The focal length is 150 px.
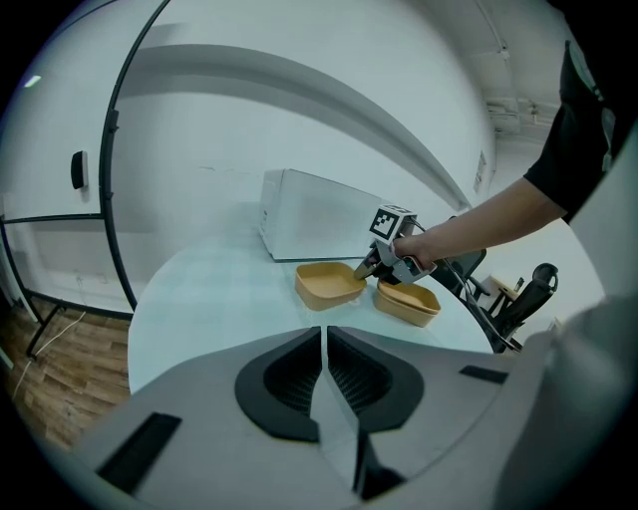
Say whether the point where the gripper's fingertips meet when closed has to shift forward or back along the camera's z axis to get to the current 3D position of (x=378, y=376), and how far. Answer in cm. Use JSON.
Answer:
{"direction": "back", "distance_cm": 5.5}

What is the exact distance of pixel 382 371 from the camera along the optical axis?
5.4cm

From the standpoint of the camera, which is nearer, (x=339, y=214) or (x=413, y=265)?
(x=413, y=265)

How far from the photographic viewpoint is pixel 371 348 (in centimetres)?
7.0

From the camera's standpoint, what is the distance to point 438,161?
2.802ft

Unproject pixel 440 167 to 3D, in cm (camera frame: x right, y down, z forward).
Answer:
(96.7, -70.3, 93.1)

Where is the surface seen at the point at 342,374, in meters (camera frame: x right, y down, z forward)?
(0.014, 0.078, 0.082)

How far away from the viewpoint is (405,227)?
272mm

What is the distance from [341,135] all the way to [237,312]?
2.950ft

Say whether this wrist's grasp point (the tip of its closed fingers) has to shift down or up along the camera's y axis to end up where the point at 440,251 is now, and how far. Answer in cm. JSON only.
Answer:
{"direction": "up", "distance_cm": 5.9}

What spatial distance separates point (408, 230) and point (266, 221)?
0.40 m

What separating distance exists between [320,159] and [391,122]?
466 millimetres

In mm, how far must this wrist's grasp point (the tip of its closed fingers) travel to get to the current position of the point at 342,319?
197

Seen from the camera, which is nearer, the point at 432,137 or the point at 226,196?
the point at 226,196

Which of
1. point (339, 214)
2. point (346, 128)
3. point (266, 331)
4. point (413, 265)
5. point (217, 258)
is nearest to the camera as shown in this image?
point (266, 331)

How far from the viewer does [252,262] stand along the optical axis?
392mm

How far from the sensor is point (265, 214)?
0.47 meters

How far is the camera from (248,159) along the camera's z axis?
0.58m

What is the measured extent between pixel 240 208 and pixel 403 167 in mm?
1100

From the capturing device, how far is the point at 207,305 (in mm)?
224

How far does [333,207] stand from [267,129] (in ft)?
1.72

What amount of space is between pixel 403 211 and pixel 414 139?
891 mm

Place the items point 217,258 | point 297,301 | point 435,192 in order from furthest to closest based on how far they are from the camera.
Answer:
point 435,192
point 217,258
point 297,301

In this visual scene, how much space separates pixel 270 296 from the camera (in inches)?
11.72

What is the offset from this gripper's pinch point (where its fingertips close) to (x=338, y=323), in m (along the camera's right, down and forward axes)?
(0.026, 0.080, 0.166)

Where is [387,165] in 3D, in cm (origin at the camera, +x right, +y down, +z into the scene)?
(44.3, -59.1, 87.1)

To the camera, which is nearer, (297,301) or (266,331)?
(266,331)
